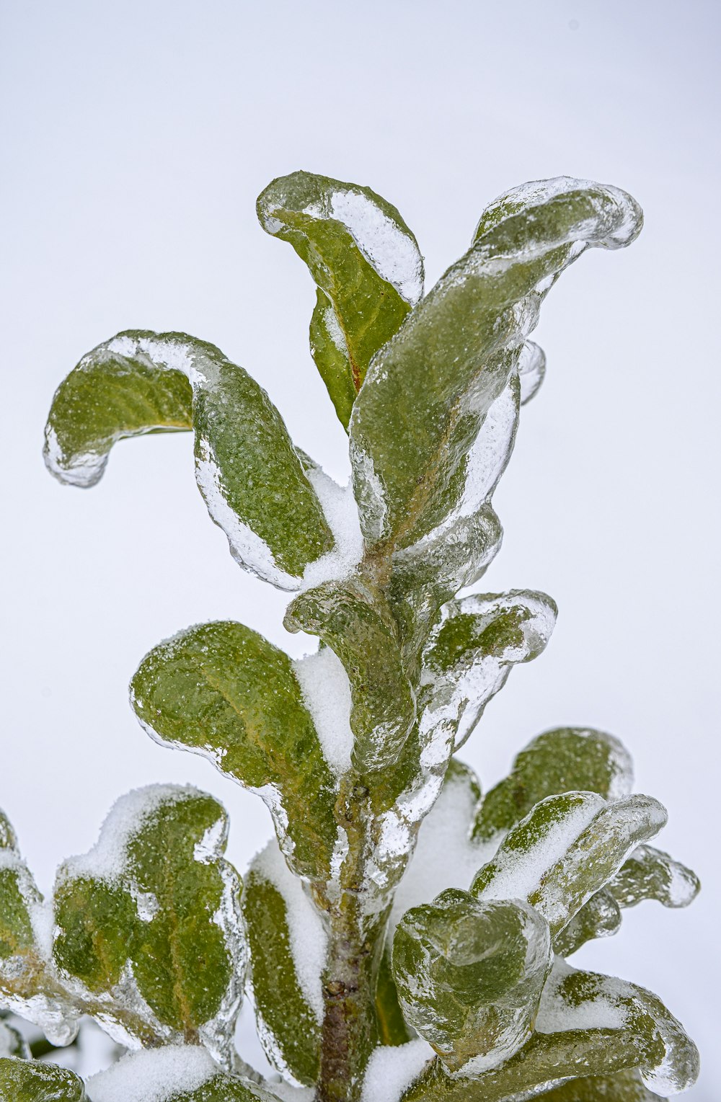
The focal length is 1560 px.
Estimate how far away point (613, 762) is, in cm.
29.9
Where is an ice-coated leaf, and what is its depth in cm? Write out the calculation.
Position in the image: (466, 352)
Opposite edges: (364, 533), (575, 179)
Apparent size = sqrt((575 - 364)^2 + (533 - 179)^2) = 412 px
Real size ≈ 5.5 cm
Distance = focal length * real size / apparent size = 1560 * 5.5 / 412 = 20.8 cm
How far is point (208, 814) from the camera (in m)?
0.251
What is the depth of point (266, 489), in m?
0.222
